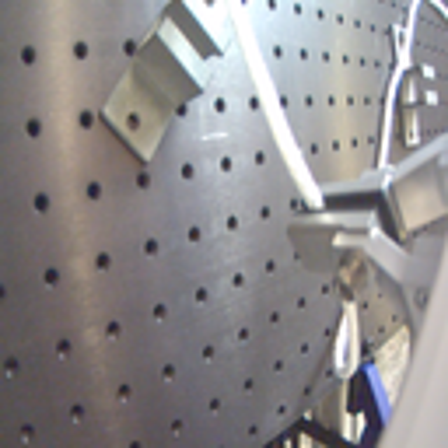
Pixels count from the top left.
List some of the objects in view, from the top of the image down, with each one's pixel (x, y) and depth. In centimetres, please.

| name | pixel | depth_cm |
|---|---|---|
| metal bracket | [166, 71] | 16.2 |
| metal bracket | [414, 96] | 32.9 |
| blue object | [369, 397] | 26.5 |

